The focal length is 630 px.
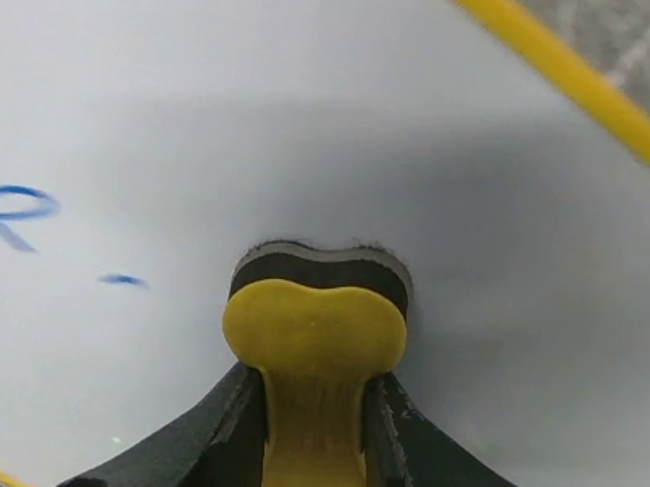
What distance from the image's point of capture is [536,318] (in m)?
0.132

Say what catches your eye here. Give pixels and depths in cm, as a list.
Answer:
- small blue dash [123,279]: 14.9 cm
- whiteboard [152,55]: 12.6 cm
- yellow eraser block [315,331]: 12.6 cm

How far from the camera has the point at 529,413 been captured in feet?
0.474

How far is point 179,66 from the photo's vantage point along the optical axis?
12.6 cm

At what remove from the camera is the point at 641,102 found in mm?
287

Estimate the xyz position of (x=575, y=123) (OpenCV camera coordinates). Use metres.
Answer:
(0.045, -0.021, 0.113)

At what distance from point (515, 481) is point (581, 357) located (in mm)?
43

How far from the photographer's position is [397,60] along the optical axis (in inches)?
4.52

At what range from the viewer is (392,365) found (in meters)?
0.128

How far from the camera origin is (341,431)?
134 millimetres

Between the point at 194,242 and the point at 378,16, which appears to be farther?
the point at 194,242

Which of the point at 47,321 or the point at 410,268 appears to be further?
the point at 47,321

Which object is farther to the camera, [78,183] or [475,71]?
[78,183]

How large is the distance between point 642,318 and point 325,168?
2.82 inches

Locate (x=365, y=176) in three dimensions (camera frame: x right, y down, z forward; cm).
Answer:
(0.8, -1.3, 12.8)

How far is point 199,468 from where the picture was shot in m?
0.082

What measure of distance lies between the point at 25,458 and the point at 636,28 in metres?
0.301
